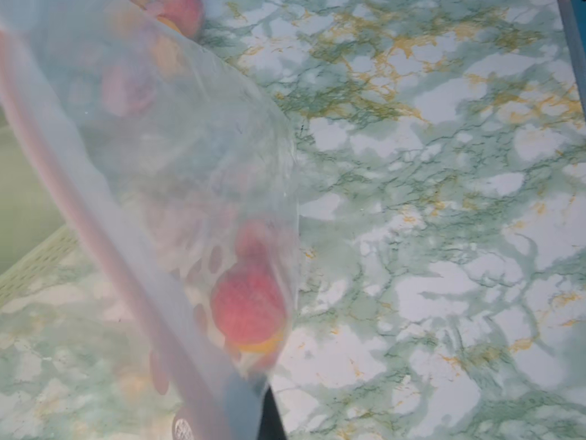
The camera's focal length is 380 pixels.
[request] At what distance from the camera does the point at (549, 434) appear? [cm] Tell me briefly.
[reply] Looks like 44.3 cm.
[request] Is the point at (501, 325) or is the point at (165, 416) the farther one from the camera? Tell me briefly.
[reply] the point at (501, 325)
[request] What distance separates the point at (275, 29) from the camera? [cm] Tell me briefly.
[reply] Depth: 48.9 cm.
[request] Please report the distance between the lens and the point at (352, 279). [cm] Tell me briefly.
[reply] 44.6 cm, roughly.
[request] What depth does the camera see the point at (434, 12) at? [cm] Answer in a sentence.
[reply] It's roughly 52.0 cm from the lens.
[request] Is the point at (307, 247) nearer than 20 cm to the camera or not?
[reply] No.
